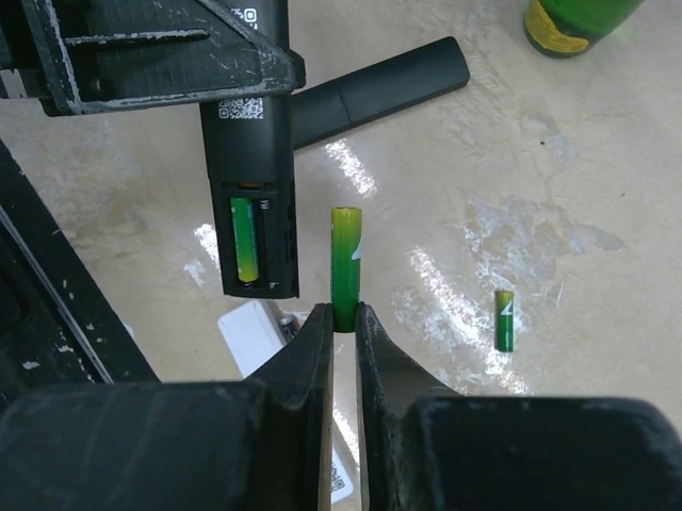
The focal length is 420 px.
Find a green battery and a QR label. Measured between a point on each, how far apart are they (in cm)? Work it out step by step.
Green battery: at (346, 218), depth ~ 13.4 cm
QR label: at (245, 106), depth ~ 17.1 cm
Gap in the image plane ~ 6.5 cm
Depth gap = 17.1 - 13.4 = 3.7 cm
Total distance = sqrt(gap in the image plane**2 + depth gap**2) = sqrt(6.5**2 + 3.7**2) = 7.5 cm
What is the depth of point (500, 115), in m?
0.312
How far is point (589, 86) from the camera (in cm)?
30.9
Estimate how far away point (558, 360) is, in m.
0.298
